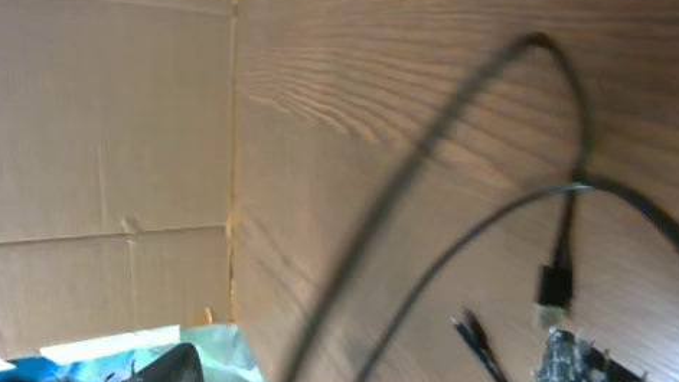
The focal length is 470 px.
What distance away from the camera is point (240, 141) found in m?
0.83

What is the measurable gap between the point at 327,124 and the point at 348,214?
101mm

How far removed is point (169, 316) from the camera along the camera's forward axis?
0.92 metres

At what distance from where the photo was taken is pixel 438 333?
337 mm

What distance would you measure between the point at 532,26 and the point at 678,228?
0.13 m

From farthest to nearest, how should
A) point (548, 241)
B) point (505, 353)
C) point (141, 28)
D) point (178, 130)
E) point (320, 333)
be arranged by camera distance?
point (178, 130)
point (141, 28)
point (320, 333)
point (505, 353)
point (548, 241)

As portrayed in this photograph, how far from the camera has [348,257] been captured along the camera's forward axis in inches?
18.34

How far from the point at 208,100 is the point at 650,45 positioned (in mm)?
745

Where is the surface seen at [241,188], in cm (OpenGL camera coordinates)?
(-17.1, 0.4, -83.5)

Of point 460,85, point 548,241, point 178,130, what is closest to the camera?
point 548,241

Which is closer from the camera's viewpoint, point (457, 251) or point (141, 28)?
point (457, 251)

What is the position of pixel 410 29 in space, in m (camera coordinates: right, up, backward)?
(0.054, 0.122, -0.358)

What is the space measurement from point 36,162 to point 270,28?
432 millimetres

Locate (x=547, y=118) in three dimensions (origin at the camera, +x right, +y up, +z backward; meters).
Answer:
(0.111, 0.038, -0.246)

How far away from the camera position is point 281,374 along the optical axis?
67.7 cm

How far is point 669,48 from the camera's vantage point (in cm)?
19.0

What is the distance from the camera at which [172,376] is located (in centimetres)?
8.4

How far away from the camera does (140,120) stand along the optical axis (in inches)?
31.58

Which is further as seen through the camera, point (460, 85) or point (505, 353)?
point (460, 85)

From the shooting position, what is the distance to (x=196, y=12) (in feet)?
2.60

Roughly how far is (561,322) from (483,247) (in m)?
0.07

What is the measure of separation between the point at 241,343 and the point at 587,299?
0.90 metres

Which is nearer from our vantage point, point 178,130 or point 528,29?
point 528,29
